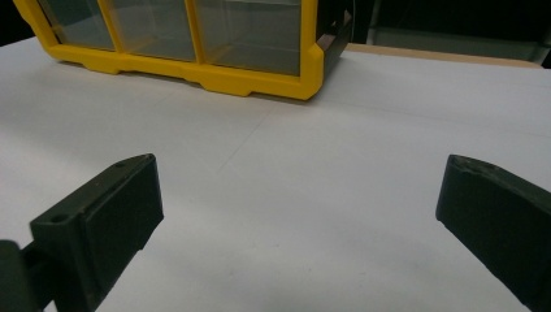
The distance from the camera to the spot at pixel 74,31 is 36.6 centimetres.
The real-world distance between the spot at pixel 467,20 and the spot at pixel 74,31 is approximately 161.0 centimetres.
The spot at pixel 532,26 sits 125.6 centimetres from the camera.
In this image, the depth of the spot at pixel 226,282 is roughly 14.7 centimetres.
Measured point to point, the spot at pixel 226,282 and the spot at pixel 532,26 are 173.6 centimetres apart.
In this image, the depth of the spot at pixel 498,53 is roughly 135.9 centimetres.
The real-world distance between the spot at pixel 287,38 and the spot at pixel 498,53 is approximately 158.7 centimetres.
